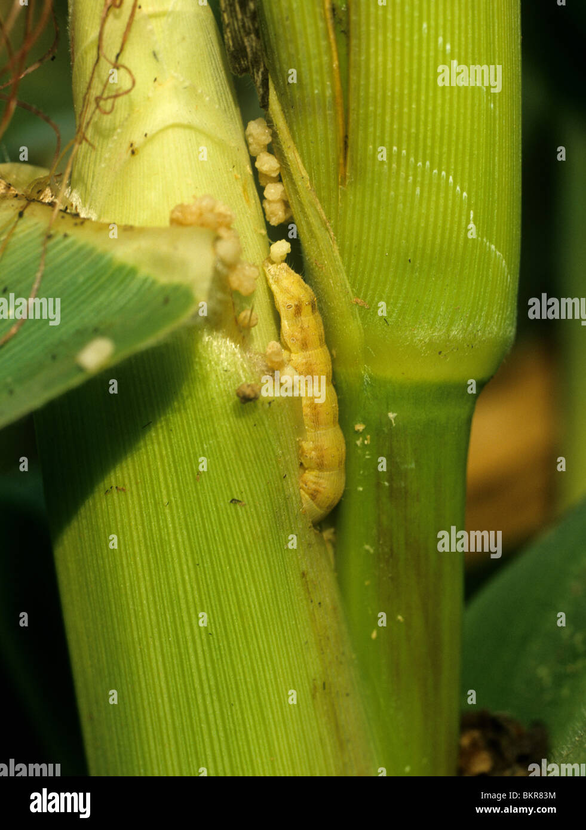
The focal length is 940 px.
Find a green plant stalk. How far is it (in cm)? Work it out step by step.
Location: (406, 562)
Edge pixels: (399, 386), (416, 774)
Size in the image = √((416 − 399)² + (774 − 386)²) = 388 px
Actual size ≈ 3.4 cm
Depth = focal length × actual size ÷ size in the image = 940 × 3.4 ÷ 388 = 8.2 cm
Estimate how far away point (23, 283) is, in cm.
7.0
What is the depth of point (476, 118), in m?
0.07
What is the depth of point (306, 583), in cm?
7.8
